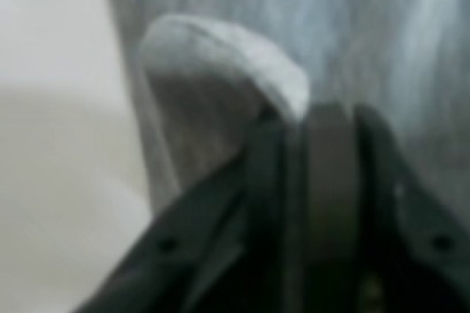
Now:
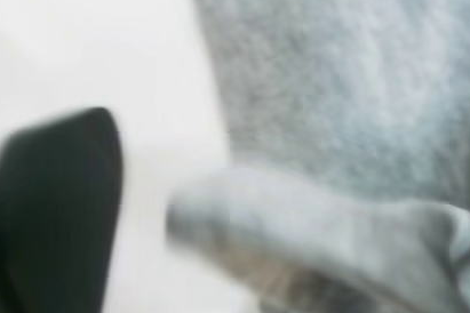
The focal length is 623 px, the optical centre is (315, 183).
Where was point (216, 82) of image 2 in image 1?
out of view
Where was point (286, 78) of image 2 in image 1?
out of view
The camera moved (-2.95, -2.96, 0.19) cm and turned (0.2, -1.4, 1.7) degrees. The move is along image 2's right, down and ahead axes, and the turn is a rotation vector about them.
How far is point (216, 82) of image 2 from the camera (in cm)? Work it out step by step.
In image 1: out of view, so can't triangulate
Estimated depth ~ 18.0 cm
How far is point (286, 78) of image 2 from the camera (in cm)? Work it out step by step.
In image 1: out of view, so can't triangulate
Estimated depth ~ 17.8 cm
